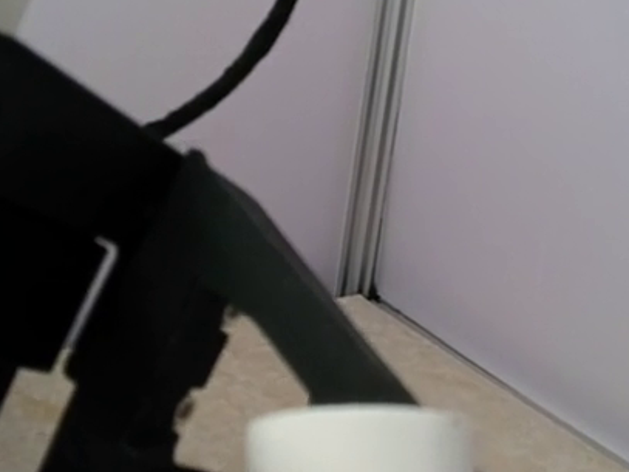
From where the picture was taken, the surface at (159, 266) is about 133 mm away.
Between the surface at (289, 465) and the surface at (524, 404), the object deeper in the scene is the surface at (524, 404).
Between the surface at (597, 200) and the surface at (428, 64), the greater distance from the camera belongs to the surface at (428, 64).
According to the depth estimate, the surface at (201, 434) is 623 mm from the camera.
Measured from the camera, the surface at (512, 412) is 707 mm away.
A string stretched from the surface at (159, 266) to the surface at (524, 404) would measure 649 mm.
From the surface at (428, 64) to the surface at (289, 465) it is 802 mm.
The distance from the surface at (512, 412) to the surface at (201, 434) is 286 mm.
